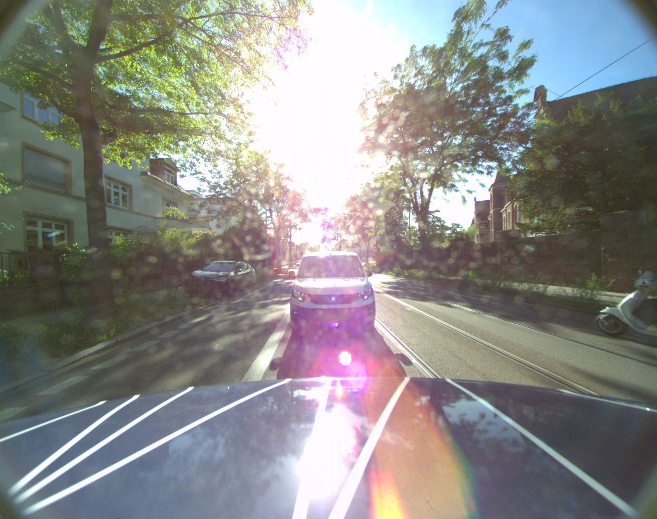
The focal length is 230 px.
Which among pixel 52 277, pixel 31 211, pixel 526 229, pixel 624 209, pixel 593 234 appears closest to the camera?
pixel 52 277

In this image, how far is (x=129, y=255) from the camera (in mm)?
10598

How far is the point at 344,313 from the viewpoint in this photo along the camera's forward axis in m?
4.22

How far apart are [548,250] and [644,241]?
10.1ft

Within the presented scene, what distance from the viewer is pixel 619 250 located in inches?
311

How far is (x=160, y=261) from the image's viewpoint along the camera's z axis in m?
13.8

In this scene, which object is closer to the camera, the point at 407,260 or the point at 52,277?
the point at 52,277

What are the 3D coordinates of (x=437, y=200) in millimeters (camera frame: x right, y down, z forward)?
(9307, -5335, 19948)

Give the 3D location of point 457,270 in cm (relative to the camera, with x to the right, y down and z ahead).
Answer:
(952, 61, 1726)

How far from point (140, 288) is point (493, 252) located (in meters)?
18.8

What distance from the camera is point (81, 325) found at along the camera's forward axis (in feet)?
18.0

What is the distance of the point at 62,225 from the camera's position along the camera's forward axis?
12146mm

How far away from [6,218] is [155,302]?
8.61 meters

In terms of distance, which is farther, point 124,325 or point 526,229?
point 526,229

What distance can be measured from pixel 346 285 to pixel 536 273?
11.3 metres

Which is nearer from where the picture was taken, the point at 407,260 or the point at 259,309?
the point at 259,309

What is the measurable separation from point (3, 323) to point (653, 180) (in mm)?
24680

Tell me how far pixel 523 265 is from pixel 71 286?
18.8 meters

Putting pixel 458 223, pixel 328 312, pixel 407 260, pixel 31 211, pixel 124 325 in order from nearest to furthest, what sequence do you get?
1. pixel 328 312
2. pixel 124 325
3. pixel 31 211
4. pixel 407 260
5. pixel 458 223

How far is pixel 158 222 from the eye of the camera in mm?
18568

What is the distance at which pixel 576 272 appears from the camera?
9.33 metres

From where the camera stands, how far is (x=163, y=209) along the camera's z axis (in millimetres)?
20017

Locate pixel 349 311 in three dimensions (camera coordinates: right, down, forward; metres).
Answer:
(0.37, 0.91, 4.26)
